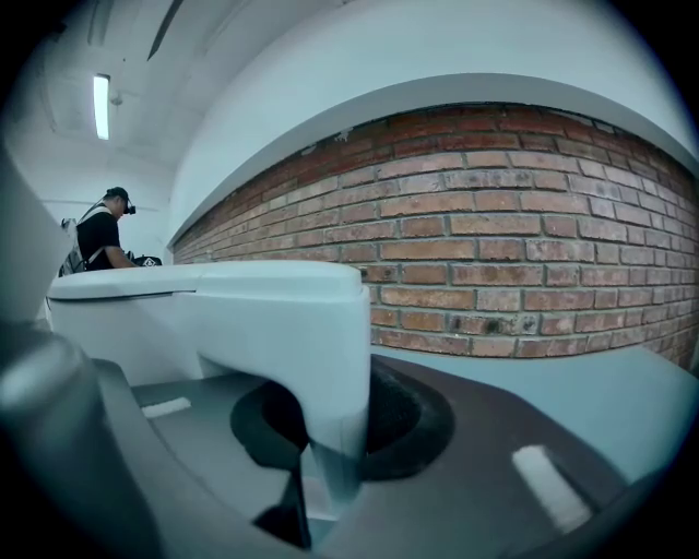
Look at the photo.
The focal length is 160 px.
Let me check the distance from point (417, 270) to the kettle handle located at (329, 361). Tell me briefly.
=> I'd say 0.378 metres.
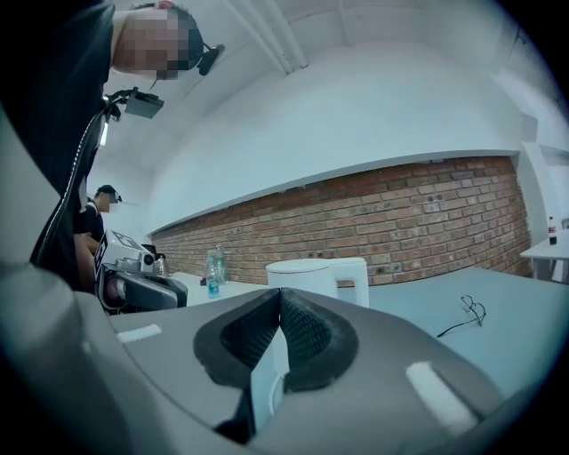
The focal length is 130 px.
Let me check the distance from the kettle located at (312, 274) to point (354, 171). Tell me briefly.
=> I'd say 0.733 metres.
